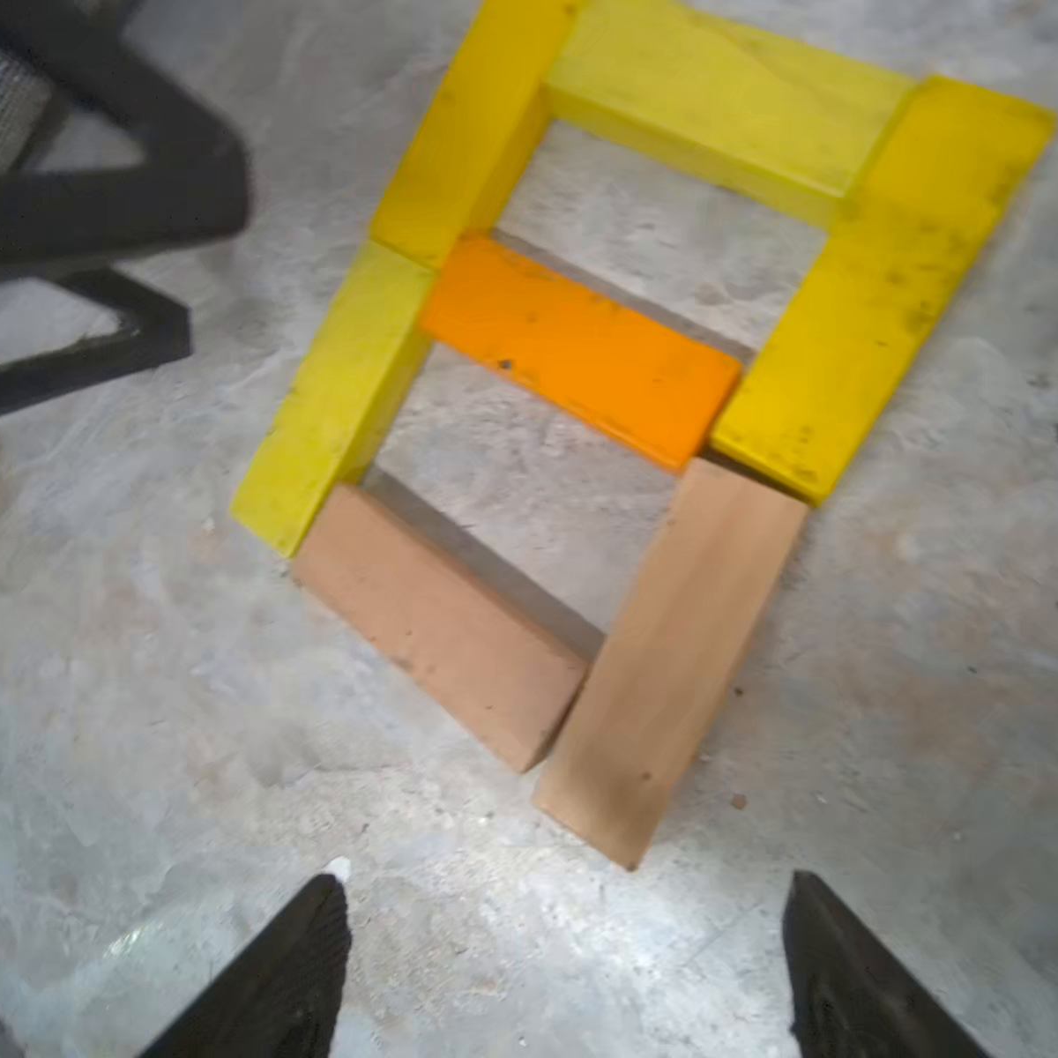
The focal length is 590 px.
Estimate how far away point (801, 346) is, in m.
0.142
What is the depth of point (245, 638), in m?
0.199
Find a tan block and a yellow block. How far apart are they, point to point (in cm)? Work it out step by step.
Tan block: pixel (669, 660), depth ≈ 14.4 cm
Yellow block: pixel (872, 301), depth ≈ 13.8 cm
Difference across the image ≈ 9.2 cm
Depth difference = 14.4 − 13.8 = 0.6 cm
Straight-line distance = √(difference across the image² + depth difference²) = √(9.2² + 0.6²) = 9.2 cm
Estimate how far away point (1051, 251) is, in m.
0.142
